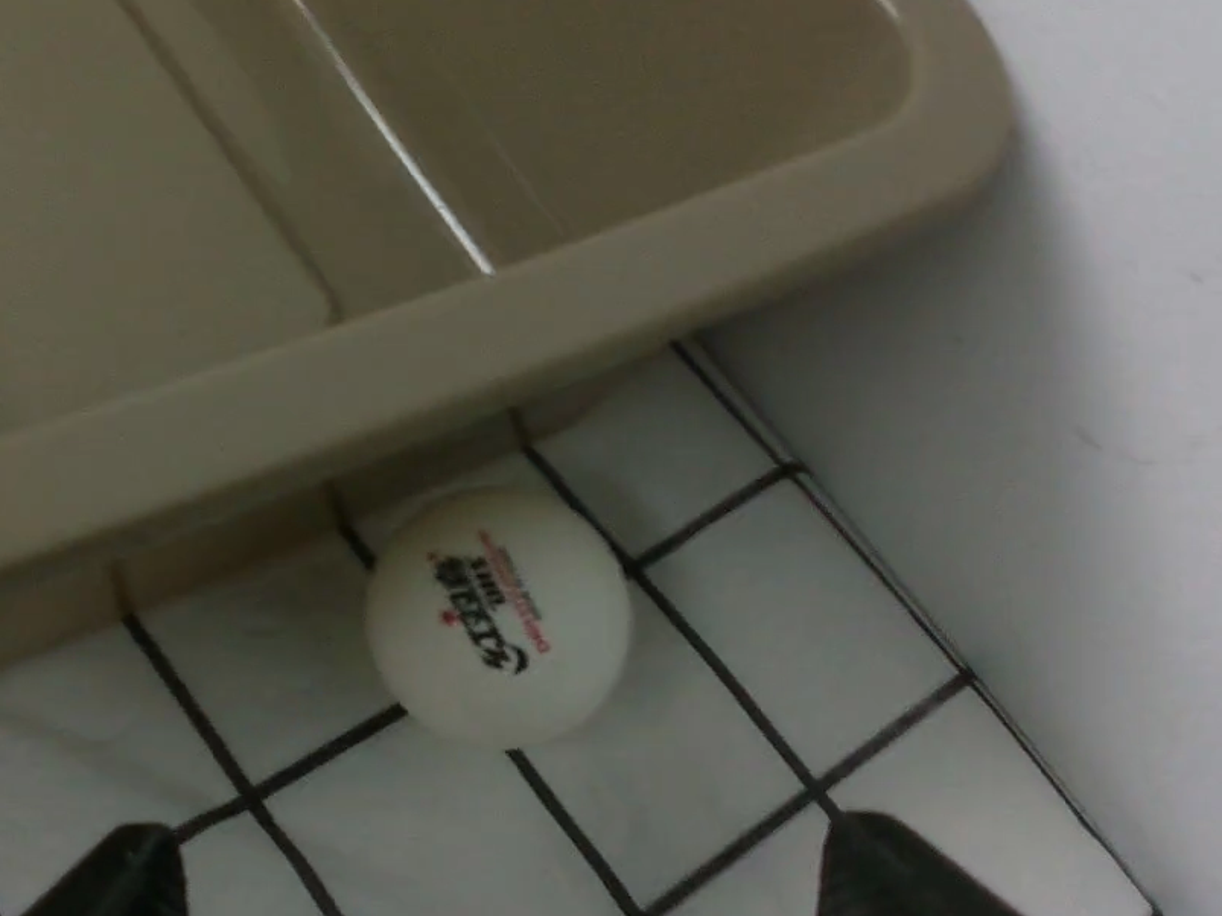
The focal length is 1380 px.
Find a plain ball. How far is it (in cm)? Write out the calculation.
Position in the image: (496, 603)
Endpoints: (367, 618), (632, 618)
Apparent size = 632 - 367 = 265 px
Actual size: about 3.9 cm
Depth = focal length * actual size / apparent size = 1380 * 3.9 / 265 = 20.3 cm
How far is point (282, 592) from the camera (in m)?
0.227
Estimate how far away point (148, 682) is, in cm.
21.5
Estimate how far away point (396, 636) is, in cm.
20.1
